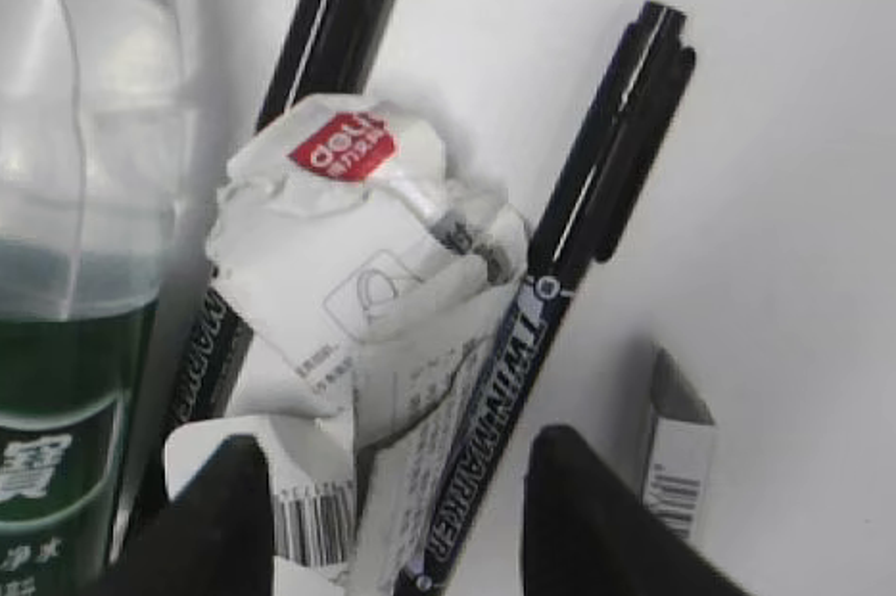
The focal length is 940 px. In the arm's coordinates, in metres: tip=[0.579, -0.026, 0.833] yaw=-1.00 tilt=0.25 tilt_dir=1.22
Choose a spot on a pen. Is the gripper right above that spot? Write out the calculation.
Pen: at (551, 301)
Going straight down, the gripper lands at: (418, 435)
Error right in the picture ≈ 0.020 m
Error up in the picture ≈ 0.017 m
Picture right, in the arm's axes = (cos(yaw), sin(yaw)) = (cos(-1.00), sin(-1.00)) = (0.540, -0.841)
Picture up, in the arm's axes = (-sin(yaw), cos(yaw)) = (0.841, 0.540)
Move = error right × picture right + error up × picture up = 0.020 × (0.540, -0.841) + 0.017 × (0.841, 0.540) = (0.025, -0.008) m
New position = tip + move = (0.579, -0.026) + (0.025, -0.008) = (0.604, -0.034) m
Length of the move = √(0.025² + (-0.008)²) = 0.026 m
Lined up (within 0.02 m)? 0.026 ≥ 0.02, so no
